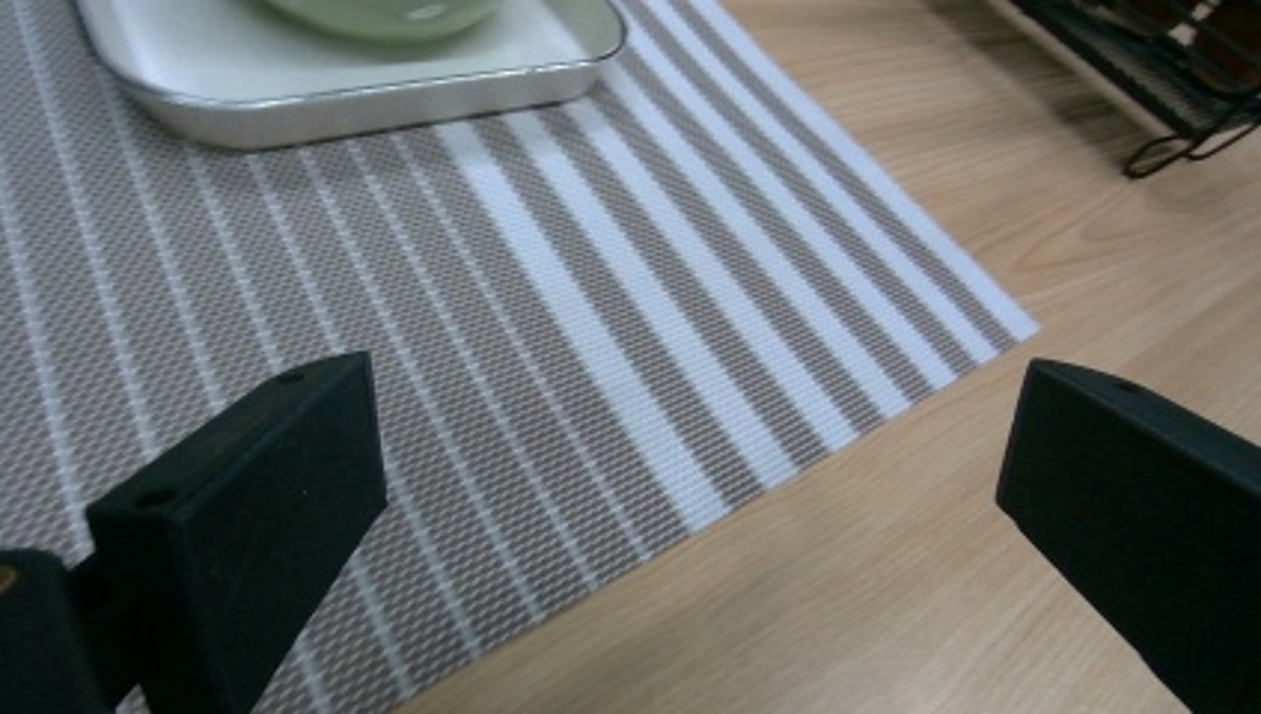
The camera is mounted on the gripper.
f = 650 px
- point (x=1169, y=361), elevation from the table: 0.0 centimetres
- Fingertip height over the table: 3.9 centimetres
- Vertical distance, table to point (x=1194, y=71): 2.9 centimetres
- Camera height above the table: 13.1 centimetres
